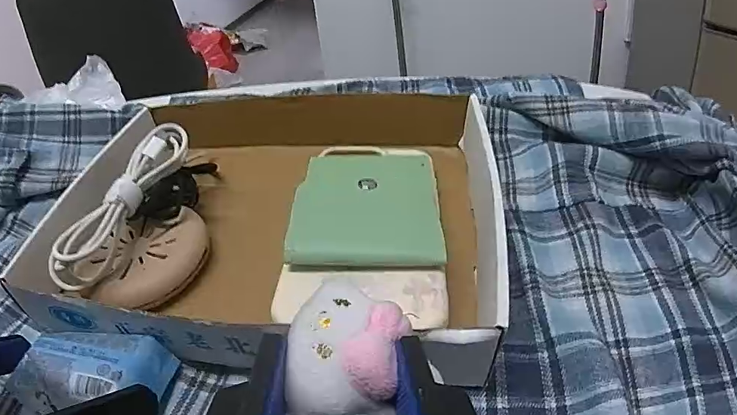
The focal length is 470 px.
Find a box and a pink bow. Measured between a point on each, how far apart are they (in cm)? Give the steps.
Box: pixel (262, 141), depth ≈ 32.8 cm
Pink bow: pixel (367, 357), depth ≈ 10.9 cm
Offset in the image plane ≈ 11.1 cm
Depth offset = 32.8 - 10.9 = 21.9 cm
Total distance = √(offset in the image plane² + depth offset²) = √(11.1² + 21.9²) = 24.6 cm
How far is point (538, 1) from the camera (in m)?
1.094
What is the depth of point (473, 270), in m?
0.220
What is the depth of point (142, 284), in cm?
21.8
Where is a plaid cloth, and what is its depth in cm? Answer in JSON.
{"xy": [695, 326], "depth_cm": 17.2}
